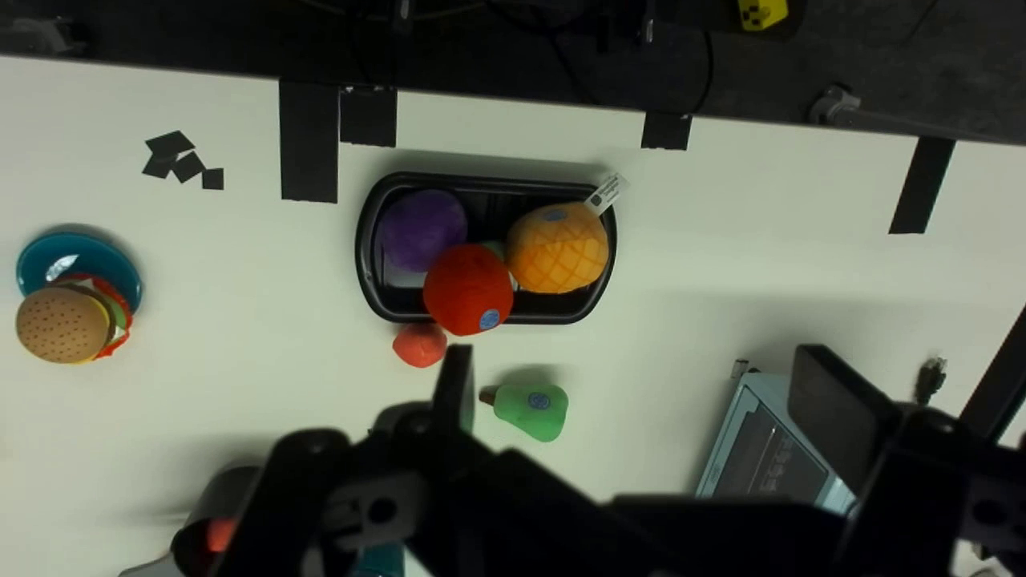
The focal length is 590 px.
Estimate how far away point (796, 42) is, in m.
1.425
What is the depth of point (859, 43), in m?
1.455
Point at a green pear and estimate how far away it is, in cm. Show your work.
Location: (536, 410)
Edge pixels: (494, 411), (567, 411)
Apparent size = 567 - 494 = 73 px
Actual size ~ 8.2 cm
Depth = focal length * actual size / apparent size = 590 * 8.2 / 73 = 66.3 cm
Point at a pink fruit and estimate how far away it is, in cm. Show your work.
Location: (421, 345)
Edge pixels: (419, 324), (419, 368)
Apparent size = 368 - 324 = 44 px
Actual size ~ 4.5 cm
Depth = focal length * actual size / apparent size = 590 * 4.5 / 44 = 60.3 cm
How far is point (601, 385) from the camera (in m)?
0.704
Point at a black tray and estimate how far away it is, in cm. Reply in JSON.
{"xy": [577, 312], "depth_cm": 63.0}
